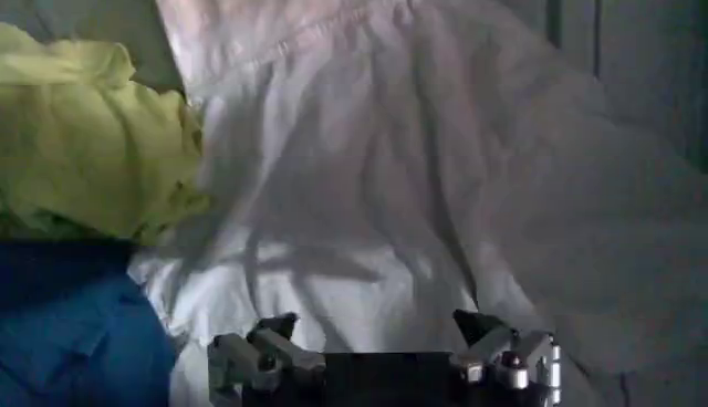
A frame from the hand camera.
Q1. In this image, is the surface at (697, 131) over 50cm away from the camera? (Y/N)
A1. N.

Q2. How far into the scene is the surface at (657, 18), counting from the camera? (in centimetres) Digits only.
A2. 25.3

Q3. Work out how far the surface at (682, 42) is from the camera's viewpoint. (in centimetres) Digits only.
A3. 25.0

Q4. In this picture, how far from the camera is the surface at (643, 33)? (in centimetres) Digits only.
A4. 25.5

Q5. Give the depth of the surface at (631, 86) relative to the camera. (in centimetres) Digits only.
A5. 25.6

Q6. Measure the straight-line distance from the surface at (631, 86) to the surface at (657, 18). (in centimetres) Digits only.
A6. 4.9

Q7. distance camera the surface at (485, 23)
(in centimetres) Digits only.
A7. 27.0

